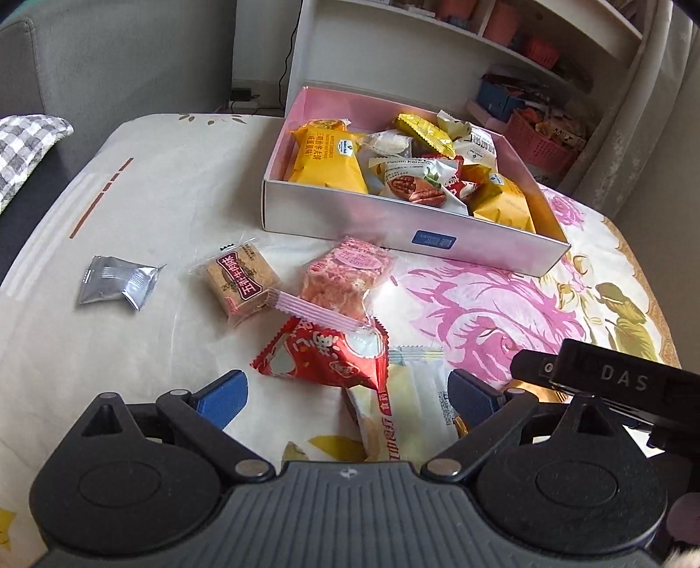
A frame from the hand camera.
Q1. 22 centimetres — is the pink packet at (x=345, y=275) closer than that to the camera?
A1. yep

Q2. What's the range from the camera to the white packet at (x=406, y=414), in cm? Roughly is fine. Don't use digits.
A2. sixteen centimetres

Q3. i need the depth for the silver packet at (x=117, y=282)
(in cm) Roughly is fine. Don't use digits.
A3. seventeen centimetres

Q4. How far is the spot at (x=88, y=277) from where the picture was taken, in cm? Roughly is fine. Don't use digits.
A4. seventeen centimetres

